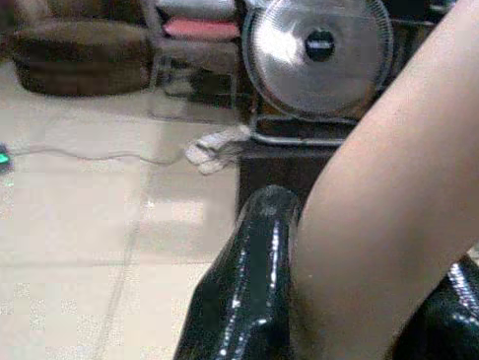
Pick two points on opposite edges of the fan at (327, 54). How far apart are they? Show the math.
Real span ≈ 42.7 cm
Edge pixels: (243, 54), (391, 54)
Span in pixels = 391 − 243 = 148 px
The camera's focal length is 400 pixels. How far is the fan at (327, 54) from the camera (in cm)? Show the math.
Depth = focal length × real span / span in pixels = 400 × 42.7 / 148 = 115.4 cm
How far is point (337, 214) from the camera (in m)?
0.059
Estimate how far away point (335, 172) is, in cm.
6.2
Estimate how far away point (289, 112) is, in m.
1.208
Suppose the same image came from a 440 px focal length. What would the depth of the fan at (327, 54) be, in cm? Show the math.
Depth = focal length × real span / span in pixels = 440 × 42.7 / 148 = 126.9 cm
